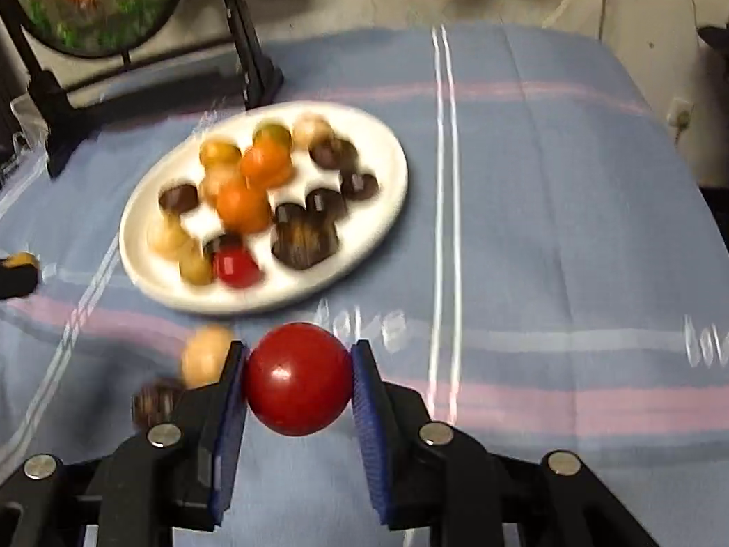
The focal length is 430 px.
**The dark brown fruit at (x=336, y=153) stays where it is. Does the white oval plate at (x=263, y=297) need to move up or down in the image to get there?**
Up.

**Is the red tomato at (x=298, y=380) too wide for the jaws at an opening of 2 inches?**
No.

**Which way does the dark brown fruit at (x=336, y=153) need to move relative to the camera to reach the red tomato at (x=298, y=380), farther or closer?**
Closer.

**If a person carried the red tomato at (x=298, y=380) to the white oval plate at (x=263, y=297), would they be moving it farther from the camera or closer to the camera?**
Farther.

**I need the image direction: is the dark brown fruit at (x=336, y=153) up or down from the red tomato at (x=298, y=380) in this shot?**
Up.

